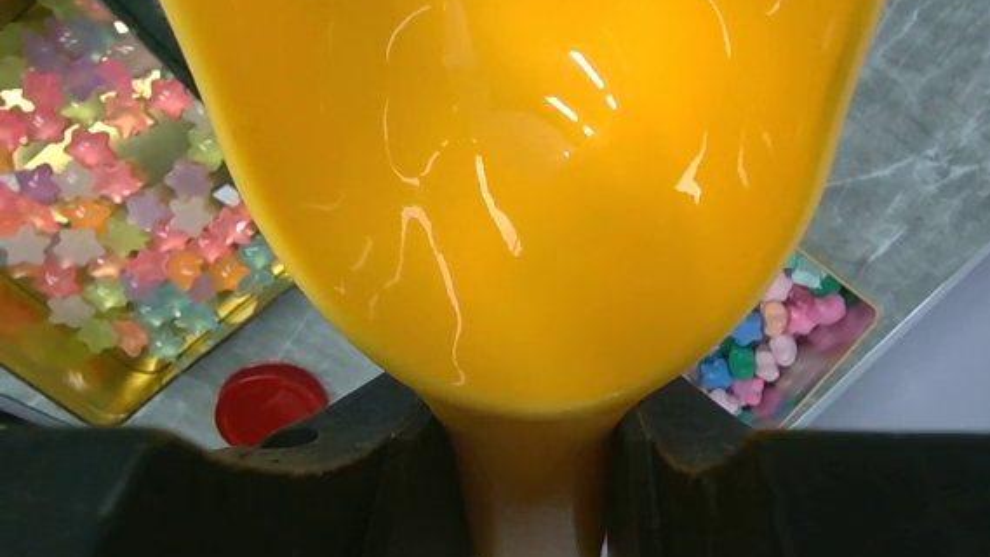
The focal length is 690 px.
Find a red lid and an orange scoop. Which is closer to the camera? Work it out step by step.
Red lid: pixel (272, 402), depth ≈ 40.6 cm
Orange scoop: pixel (521, 79), depth ≈ 6.4 cm
Compare the depths: 6.4 < 40.6
Closer to the camera: orange scoop
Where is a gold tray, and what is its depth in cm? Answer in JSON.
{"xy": [103, 216], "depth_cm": 34.8}
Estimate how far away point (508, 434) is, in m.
0.081
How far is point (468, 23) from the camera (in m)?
0.064
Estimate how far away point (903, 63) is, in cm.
39.1
